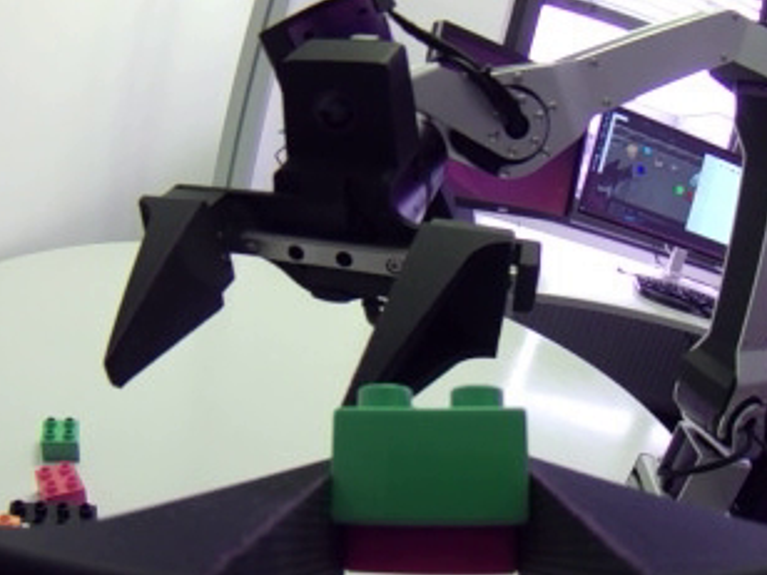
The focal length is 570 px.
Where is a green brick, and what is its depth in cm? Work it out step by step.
Pixel: (429, 461)
Edge pixels: (334, 454), (526, 454)
Size in the image = 526 - 334 = 192 px
Physical size ≈ 3.3 cm
Distance from the camera = focal length * physical size / size in the image = 570 * 3.3 / 192 = 9.8 cm
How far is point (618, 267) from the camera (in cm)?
177.8
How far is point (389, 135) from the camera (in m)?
0.203
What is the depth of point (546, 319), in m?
1.765
